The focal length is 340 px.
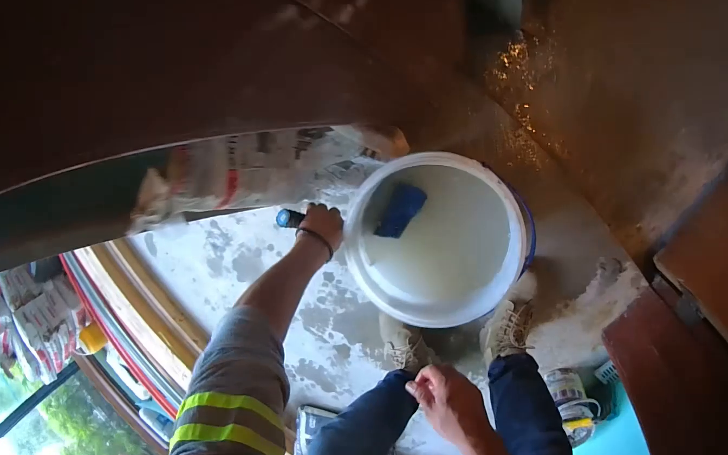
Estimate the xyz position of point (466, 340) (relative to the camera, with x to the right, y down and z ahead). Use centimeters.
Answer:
(28.7, 31.9, 87.3)

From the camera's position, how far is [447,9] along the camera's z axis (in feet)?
1.151

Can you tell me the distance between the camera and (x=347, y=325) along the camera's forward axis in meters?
0.977

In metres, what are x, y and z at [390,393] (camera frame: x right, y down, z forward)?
(0.055, 0.352, 0.647)

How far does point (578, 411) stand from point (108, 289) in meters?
1.781

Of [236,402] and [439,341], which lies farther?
[439,341]

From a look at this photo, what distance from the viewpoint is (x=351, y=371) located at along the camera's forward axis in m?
1.023

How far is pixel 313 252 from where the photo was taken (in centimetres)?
53.2

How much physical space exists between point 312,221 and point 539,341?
70.7 centimetres

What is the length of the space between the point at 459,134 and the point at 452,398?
565 millimetres

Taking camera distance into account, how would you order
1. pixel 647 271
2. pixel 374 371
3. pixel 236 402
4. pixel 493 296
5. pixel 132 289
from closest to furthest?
pixel 236 402, pixel 493 296, pixel 647 271, pixel 374 371, pixel 132 289

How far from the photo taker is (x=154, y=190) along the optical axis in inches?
11.39

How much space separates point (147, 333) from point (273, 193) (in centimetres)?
108.8

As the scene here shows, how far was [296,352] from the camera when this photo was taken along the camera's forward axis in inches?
41.84

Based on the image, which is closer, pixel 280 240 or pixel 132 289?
pixel 280 240

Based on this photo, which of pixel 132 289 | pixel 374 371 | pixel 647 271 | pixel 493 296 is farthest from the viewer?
pixel 132 289

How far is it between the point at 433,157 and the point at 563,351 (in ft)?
2.362

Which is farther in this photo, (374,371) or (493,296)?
(374,371)

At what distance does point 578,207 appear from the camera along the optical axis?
2.236 ft

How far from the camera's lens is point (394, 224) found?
59.6 cm

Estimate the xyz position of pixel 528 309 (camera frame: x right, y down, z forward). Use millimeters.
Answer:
(395, 194, 717)

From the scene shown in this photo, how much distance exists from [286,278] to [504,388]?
478 mm

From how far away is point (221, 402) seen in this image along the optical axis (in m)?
0.233
